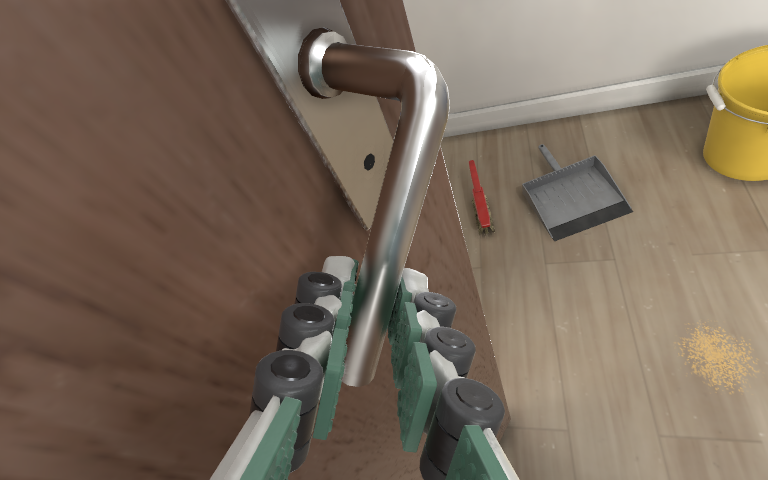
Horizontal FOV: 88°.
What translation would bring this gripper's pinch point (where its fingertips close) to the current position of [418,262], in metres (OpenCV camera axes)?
(0.030, -0.009, 0.145)

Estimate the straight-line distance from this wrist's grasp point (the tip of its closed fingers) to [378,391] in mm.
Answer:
192

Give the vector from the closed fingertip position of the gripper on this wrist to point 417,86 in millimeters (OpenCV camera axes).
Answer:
(15, -74, -23)

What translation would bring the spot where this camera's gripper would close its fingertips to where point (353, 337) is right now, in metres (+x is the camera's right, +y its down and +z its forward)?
(-0.007, 0.011, 0.001)

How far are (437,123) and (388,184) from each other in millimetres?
25

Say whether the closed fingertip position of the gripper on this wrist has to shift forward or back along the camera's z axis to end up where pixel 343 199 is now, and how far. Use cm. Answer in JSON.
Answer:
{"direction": "forward", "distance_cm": 5.5}

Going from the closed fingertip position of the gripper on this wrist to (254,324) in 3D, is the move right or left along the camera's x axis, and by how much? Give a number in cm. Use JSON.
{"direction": "left", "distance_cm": 5.5}

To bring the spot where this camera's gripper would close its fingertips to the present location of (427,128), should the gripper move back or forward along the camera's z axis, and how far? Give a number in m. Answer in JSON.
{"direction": "back", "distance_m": 0.023}

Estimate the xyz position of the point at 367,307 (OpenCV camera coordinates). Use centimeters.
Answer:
(-0.6, 2.4, 14.2)

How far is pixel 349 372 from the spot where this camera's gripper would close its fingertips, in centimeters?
2.8

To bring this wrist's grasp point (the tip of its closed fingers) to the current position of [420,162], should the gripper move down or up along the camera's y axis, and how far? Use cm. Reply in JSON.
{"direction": "up", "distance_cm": 5.0}

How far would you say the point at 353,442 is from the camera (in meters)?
0.31

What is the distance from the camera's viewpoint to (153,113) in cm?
12.0

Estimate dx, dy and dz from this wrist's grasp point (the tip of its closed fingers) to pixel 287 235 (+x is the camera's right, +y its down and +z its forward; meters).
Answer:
(-0.039, -0.028, 0.033)

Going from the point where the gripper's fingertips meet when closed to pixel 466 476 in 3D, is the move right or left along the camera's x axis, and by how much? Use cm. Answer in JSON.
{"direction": "right", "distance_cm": 2.1}

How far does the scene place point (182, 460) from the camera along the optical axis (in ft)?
0.58

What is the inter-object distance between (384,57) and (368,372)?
0.12 metres

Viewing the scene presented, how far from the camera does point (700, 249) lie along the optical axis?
106.3cm

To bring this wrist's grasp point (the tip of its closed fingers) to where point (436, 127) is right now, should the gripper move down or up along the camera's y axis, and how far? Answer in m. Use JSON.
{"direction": "up", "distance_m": 0.061}
